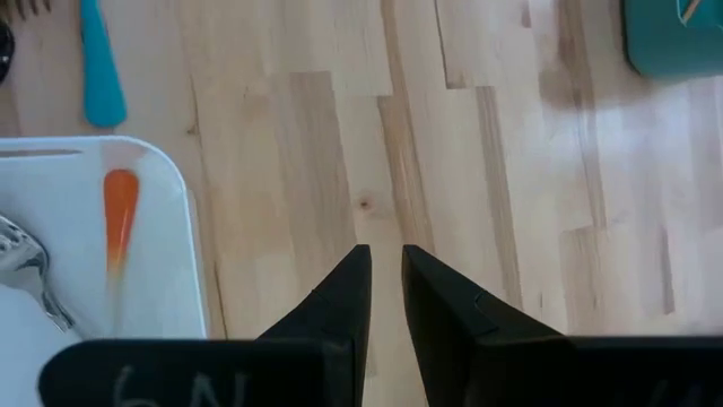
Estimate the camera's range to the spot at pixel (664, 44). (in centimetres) about 29.2cm
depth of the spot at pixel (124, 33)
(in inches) about 8.4in
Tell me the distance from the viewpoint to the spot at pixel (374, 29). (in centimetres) about 25.9cm
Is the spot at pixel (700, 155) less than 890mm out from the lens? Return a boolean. true
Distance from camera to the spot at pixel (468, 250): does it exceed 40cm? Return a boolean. false
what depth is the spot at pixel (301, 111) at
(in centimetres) about 24.5cm
